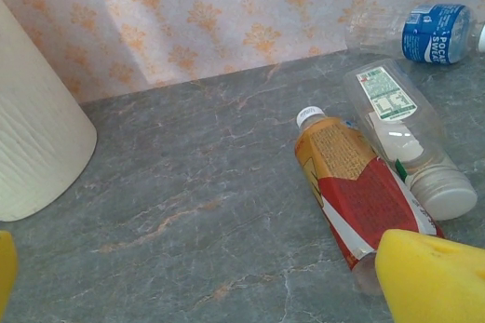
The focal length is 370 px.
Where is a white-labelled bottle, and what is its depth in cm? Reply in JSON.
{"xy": [405, 127], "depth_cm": 30.6}
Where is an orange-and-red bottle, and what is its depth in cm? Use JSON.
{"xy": [354, 196], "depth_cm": 27.1}
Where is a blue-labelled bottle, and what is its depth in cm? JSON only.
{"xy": [433, 32], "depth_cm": 37.7}
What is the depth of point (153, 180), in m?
0.49
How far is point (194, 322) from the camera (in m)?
0.32
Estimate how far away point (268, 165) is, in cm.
41.6
